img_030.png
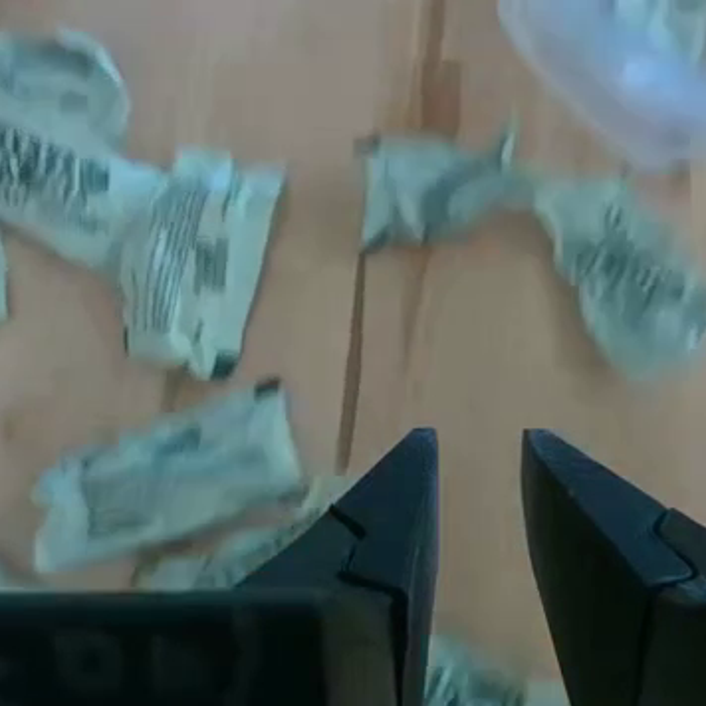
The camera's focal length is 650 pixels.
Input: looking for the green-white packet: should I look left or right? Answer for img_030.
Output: Left.
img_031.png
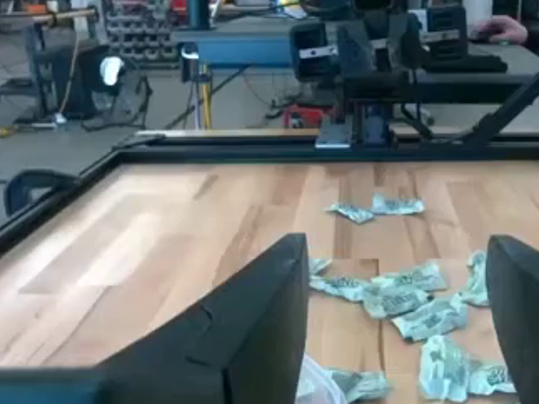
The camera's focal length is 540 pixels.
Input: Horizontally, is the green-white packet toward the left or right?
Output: Right.
